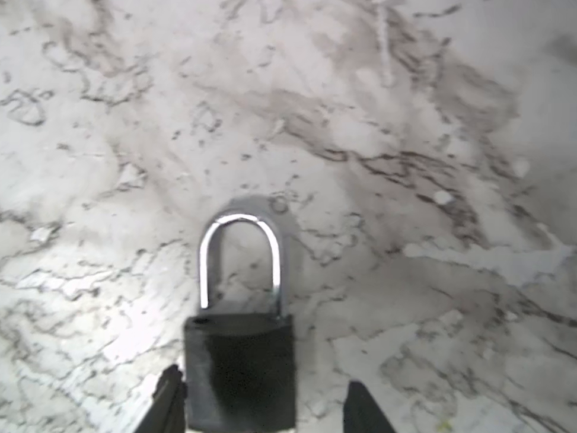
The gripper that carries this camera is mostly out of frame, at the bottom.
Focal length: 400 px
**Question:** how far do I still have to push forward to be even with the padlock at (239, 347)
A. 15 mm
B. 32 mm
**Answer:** A

